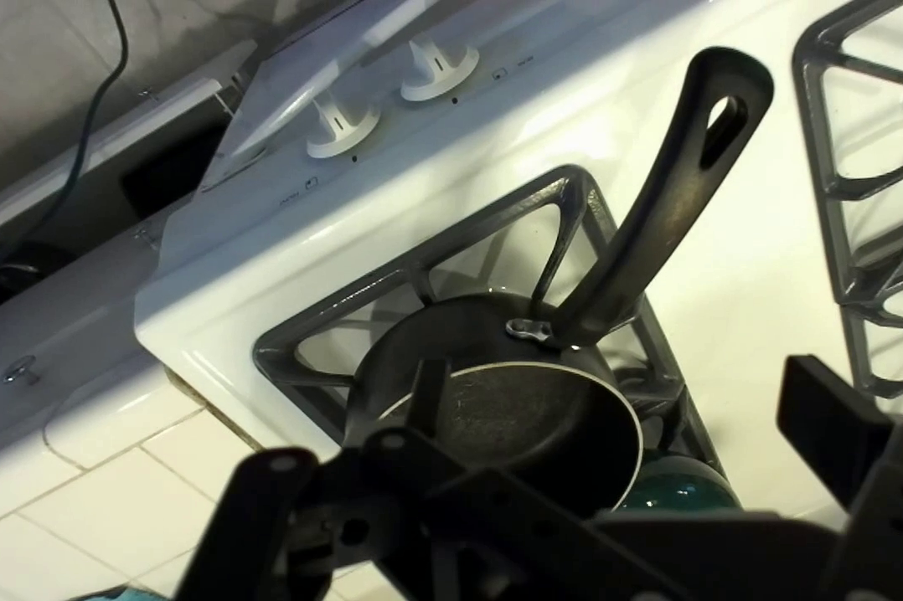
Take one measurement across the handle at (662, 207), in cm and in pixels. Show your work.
Real size ≈ 15.3 cm
Opposite edges: (587, 345), (746, 55)
Size in pixels = √((746 - 587)² + (345 - 55)²) = 331 px
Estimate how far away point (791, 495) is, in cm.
64.6
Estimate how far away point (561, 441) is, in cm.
47.3
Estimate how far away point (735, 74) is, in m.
0.223
